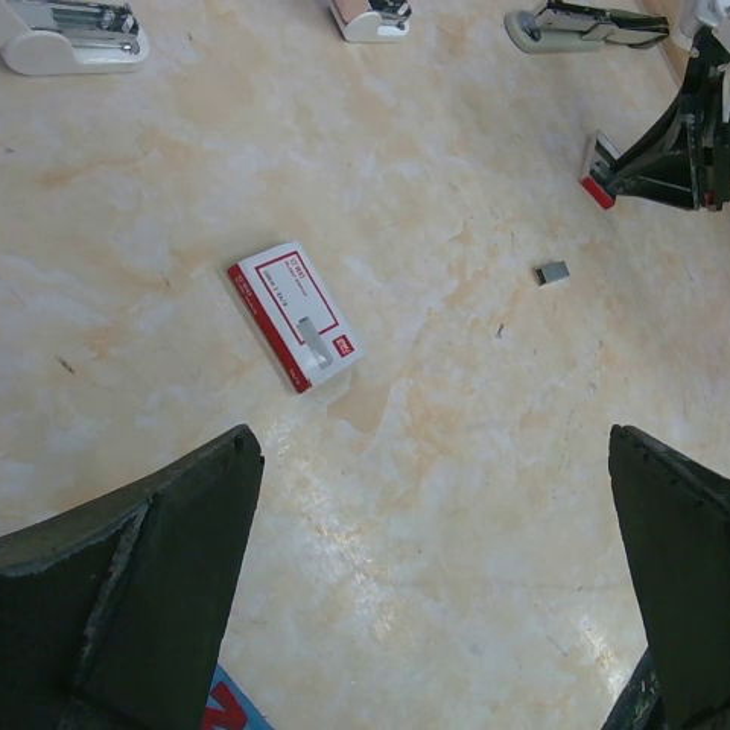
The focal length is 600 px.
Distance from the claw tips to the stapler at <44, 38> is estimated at 24 cm.
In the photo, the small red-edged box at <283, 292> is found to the left of the gripper.
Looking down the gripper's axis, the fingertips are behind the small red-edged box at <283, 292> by 13 cm.
